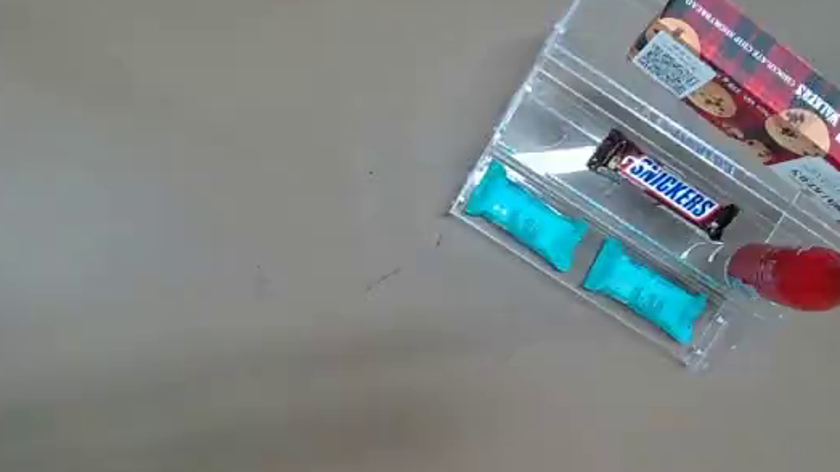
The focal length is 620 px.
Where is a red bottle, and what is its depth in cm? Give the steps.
Pixel: (800, 278)
Edges: (812, 311), (816, 248)
Size in the image = √((816 - 812)² + (311 - 248)²) = 63 px
True size ≈ 4.7 cm
Depth = focal length × true size / size in the image = 620 × 4.7 / 63 = 46.3 cm
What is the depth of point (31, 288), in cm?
65.6
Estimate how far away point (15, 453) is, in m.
0.669
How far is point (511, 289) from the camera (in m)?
0.664
